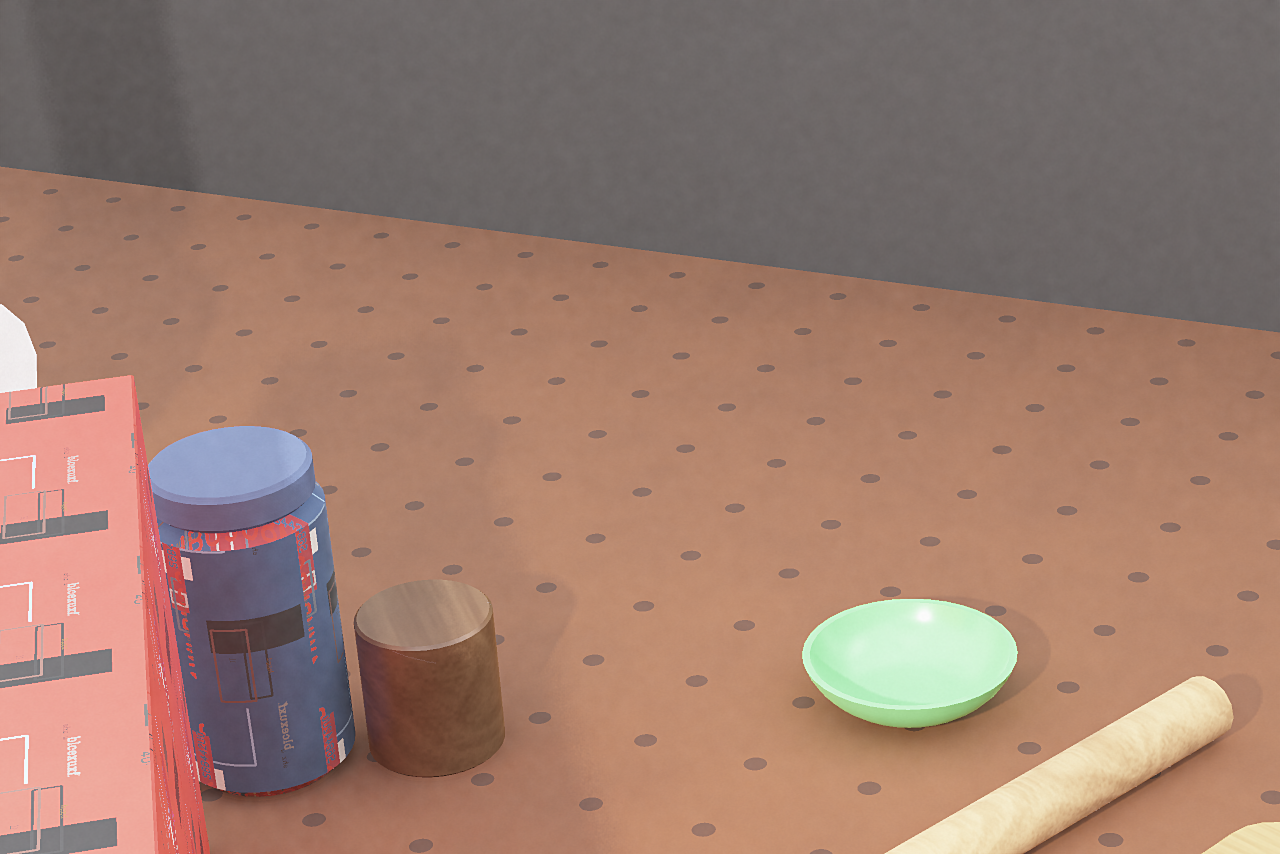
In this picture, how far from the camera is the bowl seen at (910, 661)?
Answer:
approx. 112.4 centimetres
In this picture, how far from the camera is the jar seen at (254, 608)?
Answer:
approx. 102.9 centimetres
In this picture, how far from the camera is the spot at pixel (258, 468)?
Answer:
approx. 103.2 centimetres
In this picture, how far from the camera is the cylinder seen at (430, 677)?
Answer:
approx. 105.6 centimetres
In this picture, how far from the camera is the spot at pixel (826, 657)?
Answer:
approx. 111.3 centimetres
